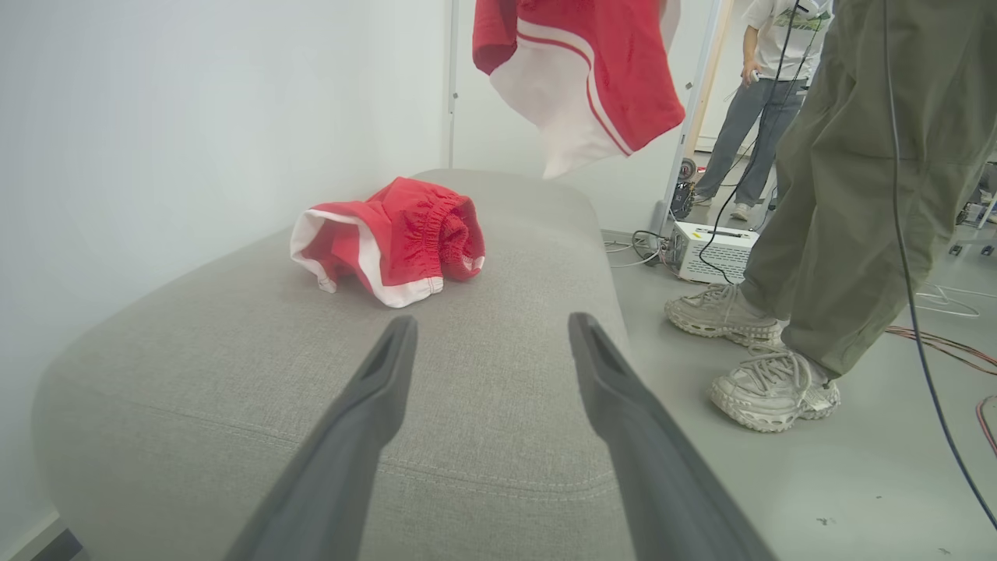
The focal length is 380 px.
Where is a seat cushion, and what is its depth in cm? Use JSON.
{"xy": [188, 392], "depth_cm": 27.9}
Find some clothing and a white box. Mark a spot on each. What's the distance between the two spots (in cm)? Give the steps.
Clothing: pixel (399, 240), depth ≈ 36.2 cm
White box: pixel (732, 244), depth ≈ 125.9 cm
Gap across the image ≈ 88.9 cm
Depth gap = 125.9 - 36.2 = 89.7 cm
Total distance = √(gap across the image² + depth gap²) = √(88.9² + 89.7²) = 126.3 cm
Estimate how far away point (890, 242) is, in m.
0.574
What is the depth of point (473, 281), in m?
0.435
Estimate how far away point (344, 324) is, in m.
0.348
